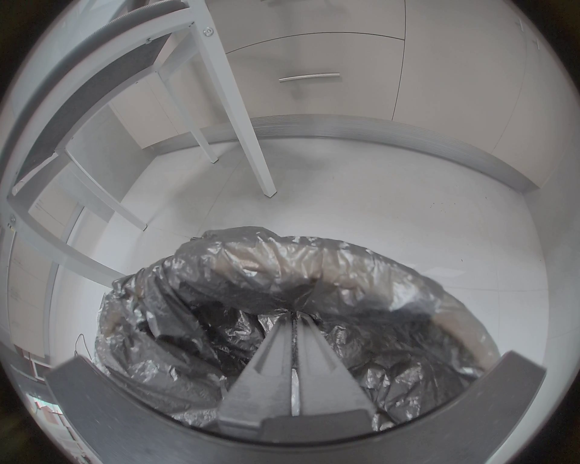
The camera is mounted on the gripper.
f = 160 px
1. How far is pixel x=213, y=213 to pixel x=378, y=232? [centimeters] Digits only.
41.5
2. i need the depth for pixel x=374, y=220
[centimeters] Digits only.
32.0
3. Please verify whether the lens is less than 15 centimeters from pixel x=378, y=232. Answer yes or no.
No
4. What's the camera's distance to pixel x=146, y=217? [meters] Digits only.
0.475
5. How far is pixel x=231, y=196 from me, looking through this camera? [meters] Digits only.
0.427
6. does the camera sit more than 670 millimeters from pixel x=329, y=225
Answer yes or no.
No
